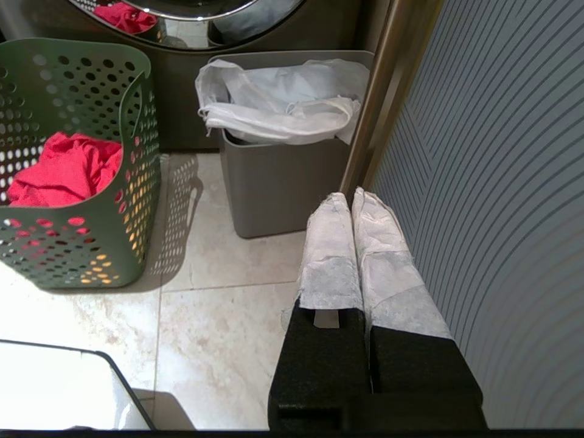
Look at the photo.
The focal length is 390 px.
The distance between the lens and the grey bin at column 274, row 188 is 74.3 cm.
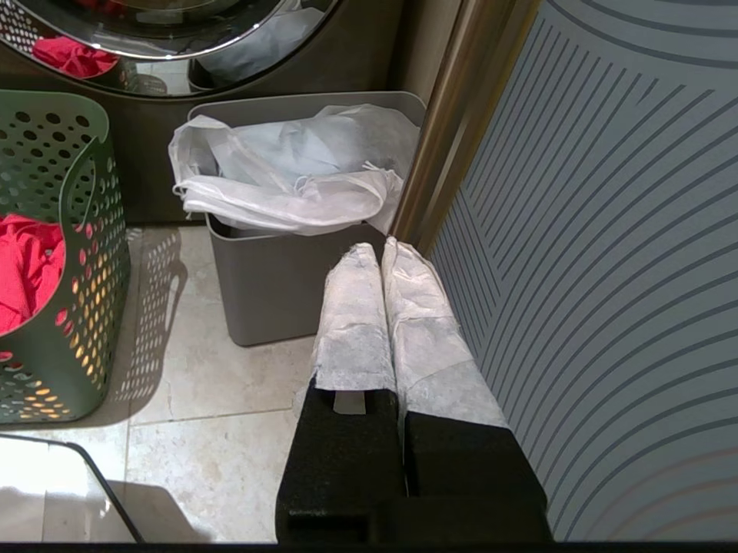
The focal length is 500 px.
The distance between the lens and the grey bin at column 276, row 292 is 68.7 cm.
